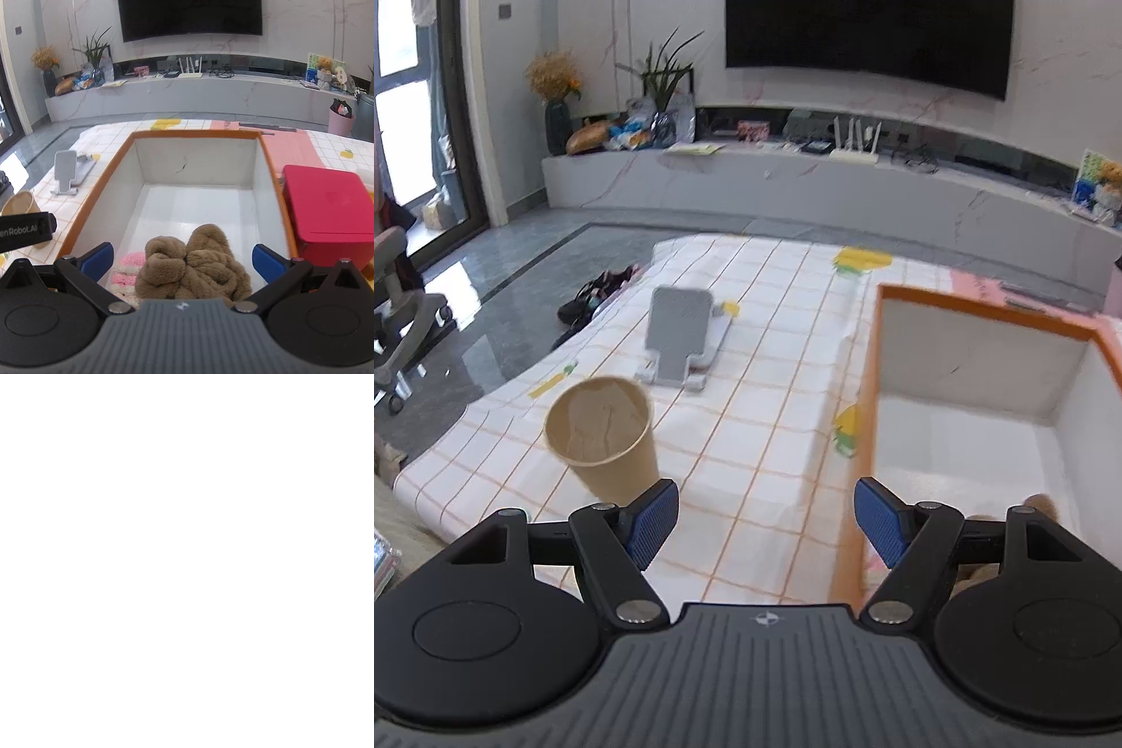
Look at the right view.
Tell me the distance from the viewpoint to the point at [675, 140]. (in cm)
Looks like 184.0 centimetres.
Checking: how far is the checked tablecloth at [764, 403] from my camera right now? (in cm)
38.6 centimetres.
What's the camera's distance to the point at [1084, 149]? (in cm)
Estimated at 124.4 centimetres.
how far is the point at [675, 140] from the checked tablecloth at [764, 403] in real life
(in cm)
Close to 189.6 centimetres.
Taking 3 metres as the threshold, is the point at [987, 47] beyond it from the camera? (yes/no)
no
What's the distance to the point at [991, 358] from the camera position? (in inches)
I'd say 13.2 inches.
